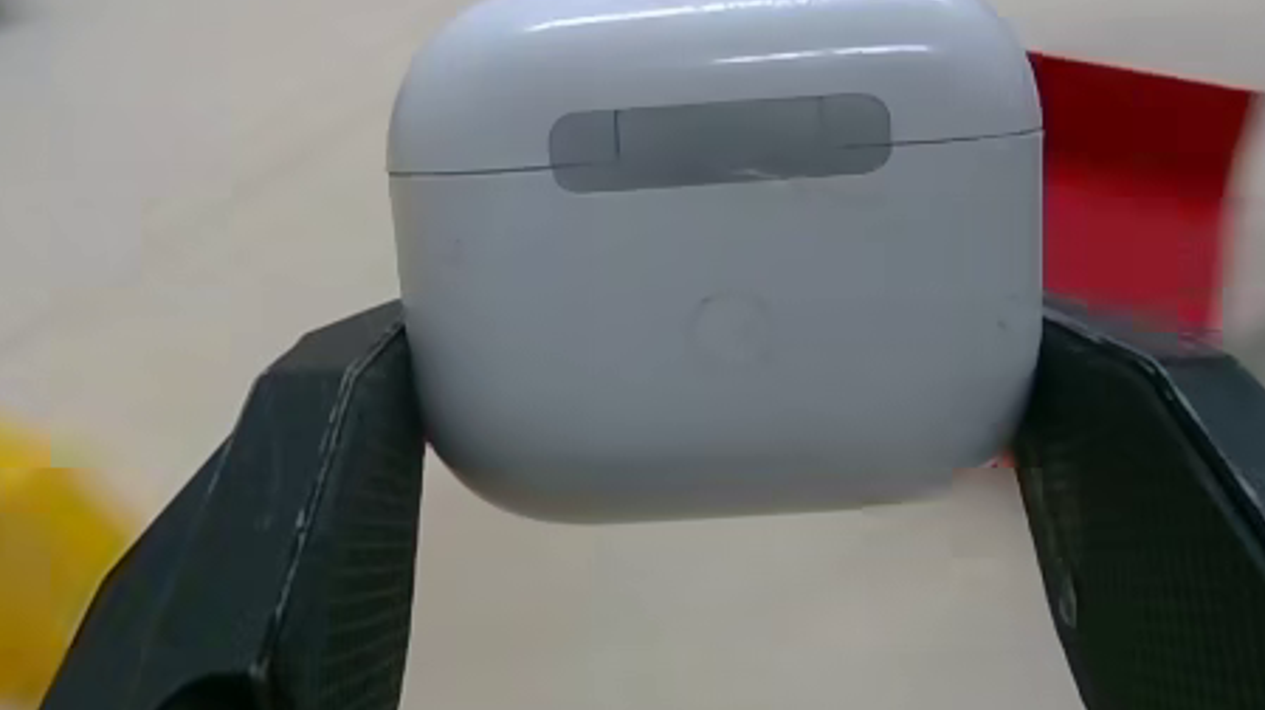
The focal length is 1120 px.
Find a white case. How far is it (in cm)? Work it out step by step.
Pixel: (719, 215)
Endpoints: (397, 261), (1039, 226)
Size in pixels = sqrt((1039 - 397)^2 + (261 - 226)^2) = 643 px
True size ≈ 5.0 cm
Distance from the camera = focal length * true size / size in pixels = 1120 * 5.0 / 643 = 8.7 cm
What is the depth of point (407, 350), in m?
0.094
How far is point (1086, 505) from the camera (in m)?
0.081
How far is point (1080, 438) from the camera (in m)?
0.083
